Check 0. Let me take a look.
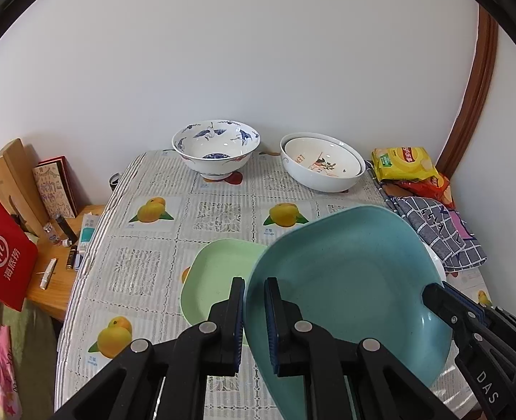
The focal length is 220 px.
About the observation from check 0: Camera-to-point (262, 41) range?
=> 38.7 cm.
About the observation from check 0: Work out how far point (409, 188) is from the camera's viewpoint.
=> 50.4 cm.
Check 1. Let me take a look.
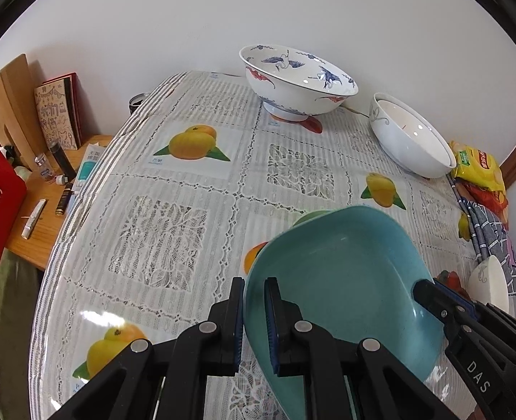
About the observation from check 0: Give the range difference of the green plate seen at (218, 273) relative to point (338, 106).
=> -20.0 cm.
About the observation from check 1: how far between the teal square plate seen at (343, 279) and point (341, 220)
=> 4.0 cm.
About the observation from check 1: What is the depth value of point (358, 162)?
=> 29.4 cm.
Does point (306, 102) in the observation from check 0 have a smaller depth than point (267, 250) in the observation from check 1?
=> No.
